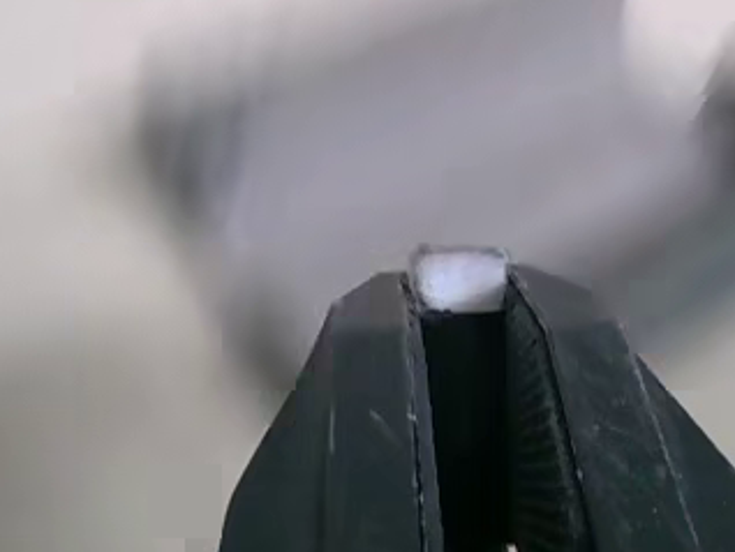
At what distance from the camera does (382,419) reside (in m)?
0.069

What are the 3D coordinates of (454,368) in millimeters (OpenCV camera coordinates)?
(8, 9, 86)

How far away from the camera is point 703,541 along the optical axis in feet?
0.202

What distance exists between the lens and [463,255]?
96 millimetres

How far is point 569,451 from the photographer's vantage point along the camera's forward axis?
0.217ft

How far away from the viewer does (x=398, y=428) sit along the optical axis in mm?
68

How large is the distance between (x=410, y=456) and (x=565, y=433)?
1.2 cm

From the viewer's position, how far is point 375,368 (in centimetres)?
7.5

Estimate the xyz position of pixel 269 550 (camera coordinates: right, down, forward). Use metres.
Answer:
(-0.007, 0.019, 0.063)

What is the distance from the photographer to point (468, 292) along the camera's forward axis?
0.090m

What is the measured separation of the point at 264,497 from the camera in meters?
0.066

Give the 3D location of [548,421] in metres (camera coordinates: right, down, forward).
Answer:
(0.014, 0.011, 0.070)

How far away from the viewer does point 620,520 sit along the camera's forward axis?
6.2 centimetres
